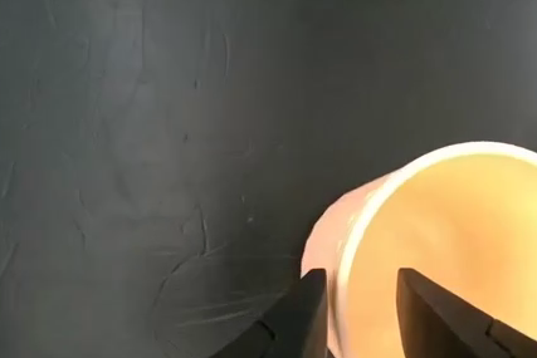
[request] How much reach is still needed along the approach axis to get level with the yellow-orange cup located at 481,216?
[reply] The yellow-orange cup located at 481,216 is 3.9 cm ahead.
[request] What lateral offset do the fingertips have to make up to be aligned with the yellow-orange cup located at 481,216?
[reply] Estimate: 4.4 cm to the right.
